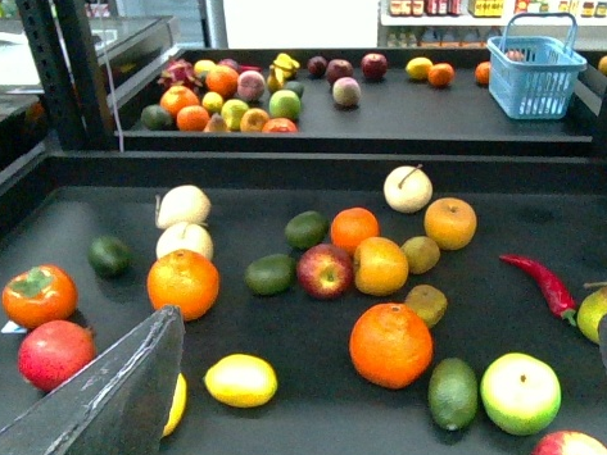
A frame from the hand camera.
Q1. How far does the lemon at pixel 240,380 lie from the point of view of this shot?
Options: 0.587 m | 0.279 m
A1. 0.587 m

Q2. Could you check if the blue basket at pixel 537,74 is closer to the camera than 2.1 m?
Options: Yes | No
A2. Yes

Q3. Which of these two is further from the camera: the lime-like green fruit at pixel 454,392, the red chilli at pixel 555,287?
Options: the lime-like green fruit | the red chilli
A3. the red chilli

